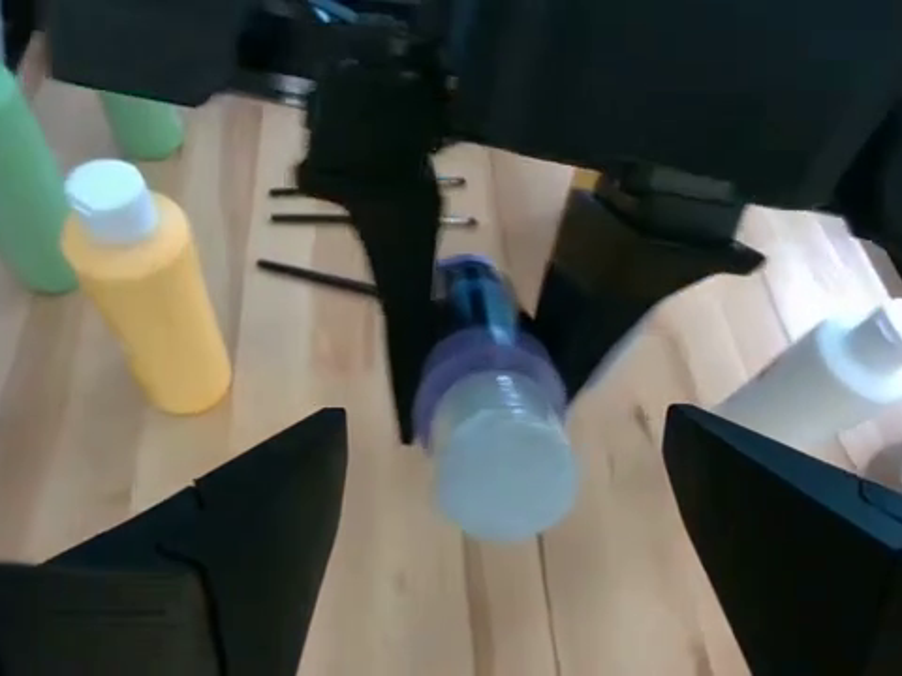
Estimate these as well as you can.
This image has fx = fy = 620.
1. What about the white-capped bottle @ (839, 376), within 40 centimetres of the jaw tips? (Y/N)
Y
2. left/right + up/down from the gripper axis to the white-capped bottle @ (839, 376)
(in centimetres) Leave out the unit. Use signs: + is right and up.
[16.1, -6.1]
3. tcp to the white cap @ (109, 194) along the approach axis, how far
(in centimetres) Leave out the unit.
13.7
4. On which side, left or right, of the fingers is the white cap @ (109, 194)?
left
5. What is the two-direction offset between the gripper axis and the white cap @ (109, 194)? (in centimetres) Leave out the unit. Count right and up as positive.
[-14.4, 2.5]
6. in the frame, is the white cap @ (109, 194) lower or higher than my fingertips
higher
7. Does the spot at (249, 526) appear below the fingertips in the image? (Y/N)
Y
